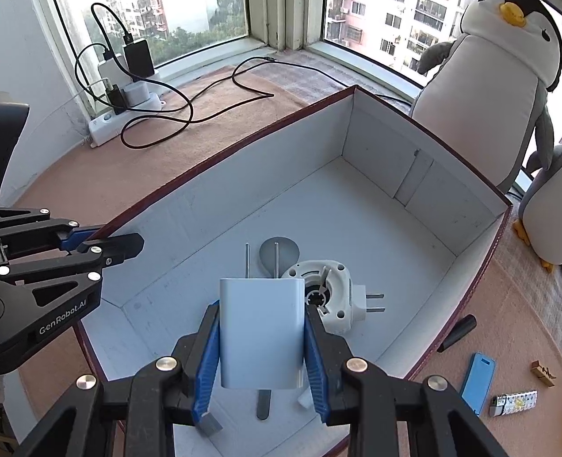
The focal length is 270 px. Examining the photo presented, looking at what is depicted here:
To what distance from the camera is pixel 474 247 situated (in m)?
0.207

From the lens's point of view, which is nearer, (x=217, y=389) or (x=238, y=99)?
(x=217, y=389)

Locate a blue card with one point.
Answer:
(478, 382)

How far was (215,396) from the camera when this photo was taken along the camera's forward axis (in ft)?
0.619

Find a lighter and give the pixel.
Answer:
[514,402]

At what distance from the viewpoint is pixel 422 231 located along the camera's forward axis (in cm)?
27.7

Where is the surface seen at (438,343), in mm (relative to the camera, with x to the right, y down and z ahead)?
(87, 60, 121)

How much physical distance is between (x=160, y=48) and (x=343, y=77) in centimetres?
35.3

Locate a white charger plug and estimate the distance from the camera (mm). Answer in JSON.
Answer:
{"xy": [259, 333], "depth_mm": 100}

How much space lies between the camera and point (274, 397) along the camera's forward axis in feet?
0.626

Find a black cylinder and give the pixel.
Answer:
(456,327)

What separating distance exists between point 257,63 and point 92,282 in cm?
50.6

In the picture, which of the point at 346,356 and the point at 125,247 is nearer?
the point at 346,356

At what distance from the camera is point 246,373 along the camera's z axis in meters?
0.097

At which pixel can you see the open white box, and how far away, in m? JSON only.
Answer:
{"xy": [370, 209], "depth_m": 0.289}

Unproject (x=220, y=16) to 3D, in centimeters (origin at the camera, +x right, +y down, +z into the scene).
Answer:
(-11.2, -44.0, 42.7)

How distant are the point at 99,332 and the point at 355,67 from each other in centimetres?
56.6

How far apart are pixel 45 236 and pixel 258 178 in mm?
181

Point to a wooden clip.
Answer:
(542, 371)

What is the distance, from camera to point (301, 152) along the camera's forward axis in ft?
0.857

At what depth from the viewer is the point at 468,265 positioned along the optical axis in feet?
0.605

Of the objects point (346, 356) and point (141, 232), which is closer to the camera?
point (346, 356)

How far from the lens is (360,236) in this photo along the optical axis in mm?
271
